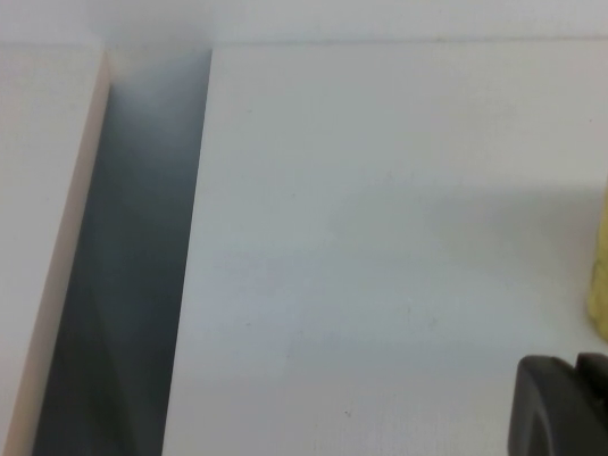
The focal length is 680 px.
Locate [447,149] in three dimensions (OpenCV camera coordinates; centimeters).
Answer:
(9.7, -5.3, 46.5)

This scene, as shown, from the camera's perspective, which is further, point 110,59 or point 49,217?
point 110,59

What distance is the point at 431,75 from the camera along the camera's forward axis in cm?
54.9

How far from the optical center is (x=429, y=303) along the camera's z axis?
35.2 centimetres

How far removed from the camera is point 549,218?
40.7 cm

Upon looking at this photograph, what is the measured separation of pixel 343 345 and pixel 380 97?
24.7cm

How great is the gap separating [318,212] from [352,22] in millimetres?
229

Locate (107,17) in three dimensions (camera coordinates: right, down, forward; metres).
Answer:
(-0.160, -0.171, 0.562)

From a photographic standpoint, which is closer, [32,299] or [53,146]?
[32,299]

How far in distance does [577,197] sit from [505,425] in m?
0.182

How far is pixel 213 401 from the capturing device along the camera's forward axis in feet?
1.014

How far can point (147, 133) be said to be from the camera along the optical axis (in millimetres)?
627

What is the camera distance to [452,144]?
0.470m

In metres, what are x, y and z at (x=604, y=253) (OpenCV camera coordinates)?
(0.139, 0.012, 0.322)

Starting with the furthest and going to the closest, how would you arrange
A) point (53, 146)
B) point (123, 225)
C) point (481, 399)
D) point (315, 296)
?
point (123, 225)
point (53, 146)
point (315, 296)
point (481, 399)

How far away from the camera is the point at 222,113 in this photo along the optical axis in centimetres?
49.9

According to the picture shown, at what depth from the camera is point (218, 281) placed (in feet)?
1.203

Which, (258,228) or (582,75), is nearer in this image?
(258,228)

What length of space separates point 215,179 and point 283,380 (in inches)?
6.47

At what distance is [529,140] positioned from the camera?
476 millimetres

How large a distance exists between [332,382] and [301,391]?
15 mm

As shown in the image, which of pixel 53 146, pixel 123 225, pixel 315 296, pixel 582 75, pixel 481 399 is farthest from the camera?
pixel 123 225

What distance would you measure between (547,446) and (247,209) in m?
0.335
